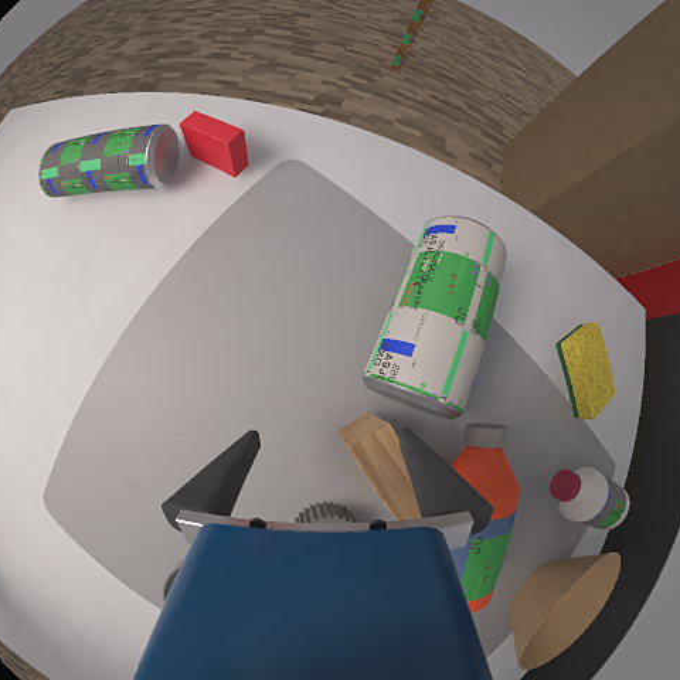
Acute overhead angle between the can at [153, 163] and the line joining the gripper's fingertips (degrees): 6
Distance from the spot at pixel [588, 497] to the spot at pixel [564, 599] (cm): 20
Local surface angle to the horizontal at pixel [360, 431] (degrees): 90
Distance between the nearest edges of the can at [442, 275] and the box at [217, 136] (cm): 15
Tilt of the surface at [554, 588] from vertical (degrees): 27
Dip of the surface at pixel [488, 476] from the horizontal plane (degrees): 41
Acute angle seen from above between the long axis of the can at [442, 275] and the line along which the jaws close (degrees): 65
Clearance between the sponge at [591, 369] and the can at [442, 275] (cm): 12
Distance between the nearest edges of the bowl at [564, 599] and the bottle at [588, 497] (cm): 3
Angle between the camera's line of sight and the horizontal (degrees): 79
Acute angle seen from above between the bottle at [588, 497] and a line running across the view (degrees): 30
